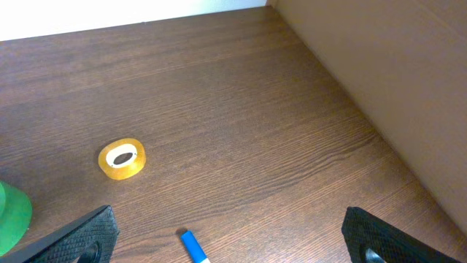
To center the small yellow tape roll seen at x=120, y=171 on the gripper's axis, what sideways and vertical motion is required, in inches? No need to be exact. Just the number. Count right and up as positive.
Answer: [-6, -4]
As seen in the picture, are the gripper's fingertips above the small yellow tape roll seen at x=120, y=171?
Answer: no
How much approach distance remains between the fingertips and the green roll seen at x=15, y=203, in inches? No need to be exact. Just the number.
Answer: 5
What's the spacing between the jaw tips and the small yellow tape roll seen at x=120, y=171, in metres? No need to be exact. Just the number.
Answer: 0.26
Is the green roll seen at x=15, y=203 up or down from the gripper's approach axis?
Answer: down
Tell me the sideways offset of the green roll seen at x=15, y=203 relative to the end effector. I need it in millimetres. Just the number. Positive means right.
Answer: -239
